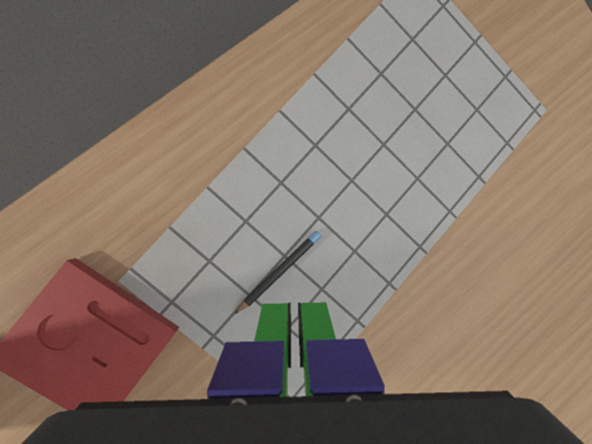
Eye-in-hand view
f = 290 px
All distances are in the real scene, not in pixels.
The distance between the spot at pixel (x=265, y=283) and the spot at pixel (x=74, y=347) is 17 cm.
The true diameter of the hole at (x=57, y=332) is 3 cm.
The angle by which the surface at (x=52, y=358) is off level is 0 degrees.
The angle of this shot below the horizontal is 81 degrees.
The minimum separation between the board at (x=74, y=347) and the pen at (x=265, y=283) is 5 cm.
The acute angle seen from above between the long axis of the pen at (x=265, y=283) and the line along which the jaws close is 42 degrees.
